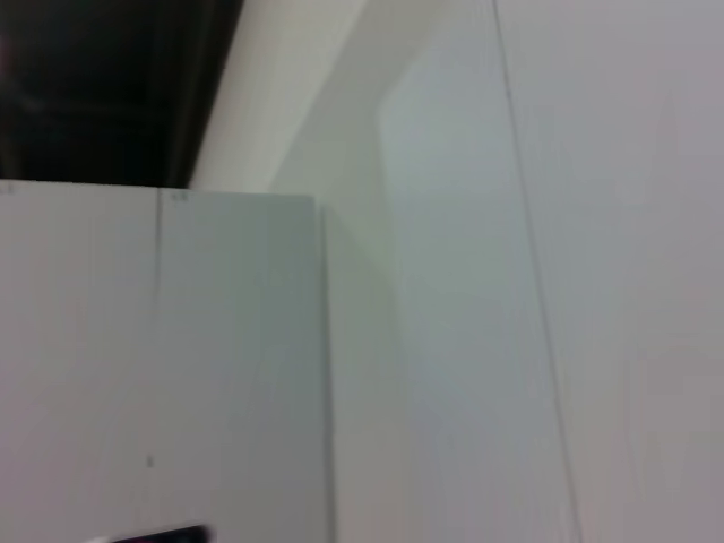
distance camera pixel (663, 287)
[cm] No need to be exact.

59 cm

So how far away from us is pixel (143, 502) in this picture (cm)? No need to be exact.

110 cm

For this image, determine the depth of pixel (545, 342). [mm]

717 mm

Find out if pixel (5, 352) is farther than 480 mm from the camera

yes

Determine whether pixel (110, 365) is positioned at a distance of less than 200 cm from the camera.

yes

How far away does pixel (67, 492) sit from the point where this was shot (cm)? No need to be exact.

108 cm

